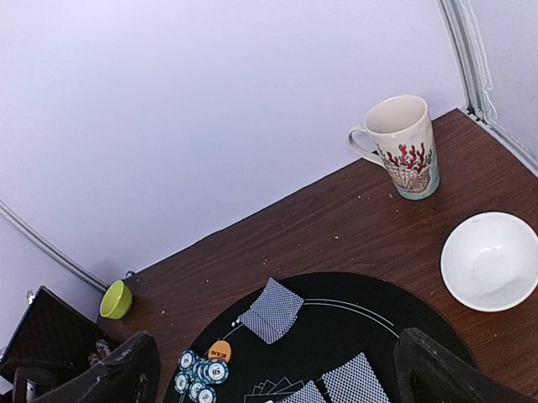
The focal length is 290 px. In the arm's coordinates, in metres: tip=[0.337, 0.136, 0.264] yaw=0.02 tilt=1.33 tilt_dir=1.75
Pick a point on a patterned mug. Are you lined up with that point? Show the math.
Patterned mug: pixel (403, 147)
Spot straight below the gripper: (406, 401)
Gap right in the image ≈ 0.102 m
Gap up in the image ≈ 0.261 m
Image right, in the arm's axes = (cos(yaw), sin(yaw)) = (cos(0.02), sin(0.02)) = (1.000, 0.020)
Image up, in the arm's axes = (-sin(yaw), cos(yaw)) = (-0.020, 1.000)
Move = gap right · image right + gap up · image up = 0.102 · (1.000, 0.020) + 0.261 · (-0.020, 1.000) = (0.097, 0.263) m
New position = tip + move = (0.337, 0.136) + (0.097, 0.263) = (0.434, 0.399) m
Distance to move = √(0.097² + 0.263²) = 0.280 m
Lined up (within 0.02 m)? 0.280 ≥ 0.02, so no
